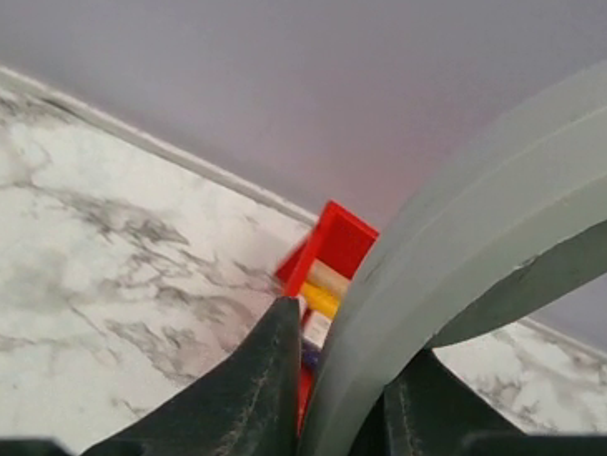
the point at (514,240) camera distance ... 0.09 m
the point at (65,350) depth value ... 0.51 m
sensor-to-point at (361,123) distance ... 0.60 m
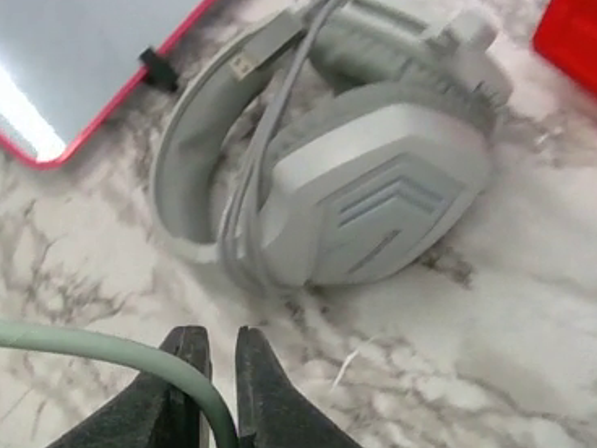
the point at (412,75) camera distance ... 0.34 m
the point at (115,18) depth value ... 0.52 m
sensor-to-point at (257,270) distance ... 0.35 m
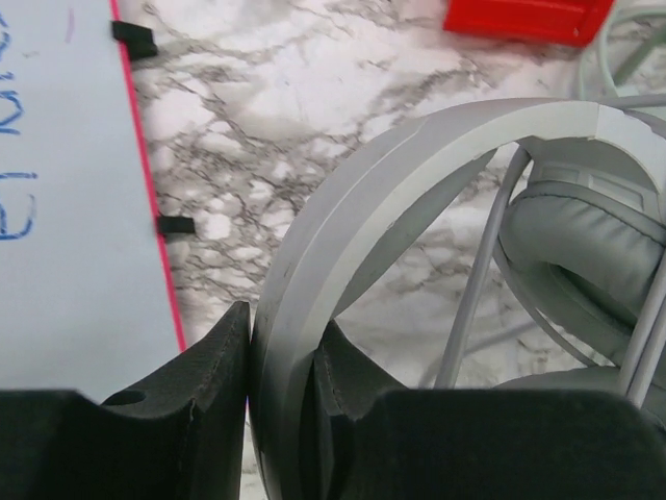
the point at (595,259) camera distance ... 0.15 m
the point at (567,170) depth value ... 0.15 m
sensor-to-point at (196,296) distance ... 0.34 m
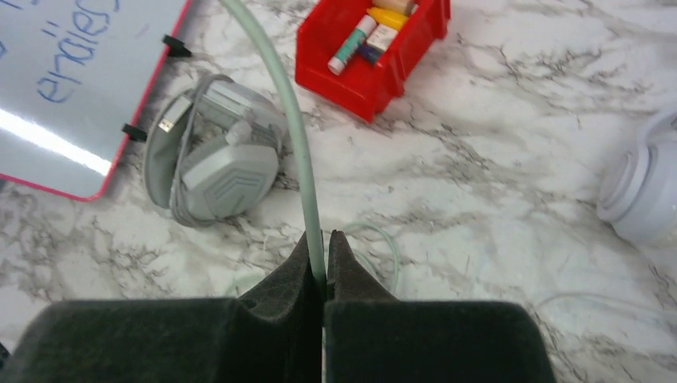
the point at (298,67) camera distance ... 0.41 m
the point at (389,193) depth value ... 0.38 m
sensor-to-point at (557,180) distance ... 0.33 m
